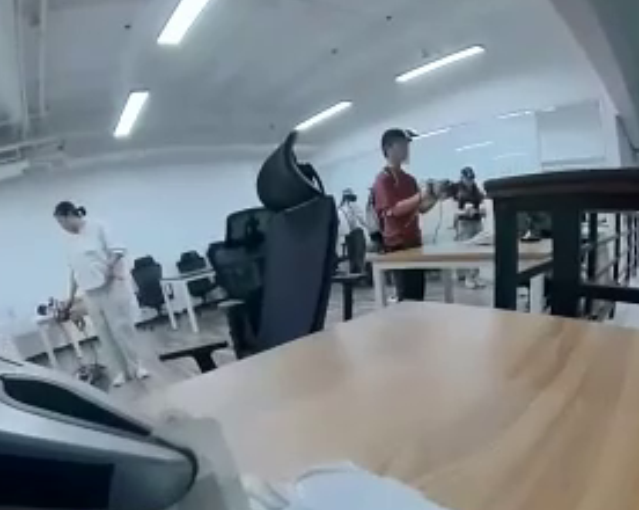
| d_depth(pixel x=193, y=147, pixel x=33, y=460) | 19 ft |
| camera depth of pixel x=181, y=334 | 14 ft |
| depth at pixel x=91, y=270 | 9 ft |
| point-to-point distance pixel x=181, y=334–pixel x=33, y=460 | 16 ft |
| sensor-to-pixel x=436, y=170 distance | 19 ft |
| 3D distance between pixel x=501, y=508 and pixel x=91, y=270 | 11 ft |
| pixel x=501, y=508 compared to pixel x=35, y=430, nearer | pixel x=35, y=430 |
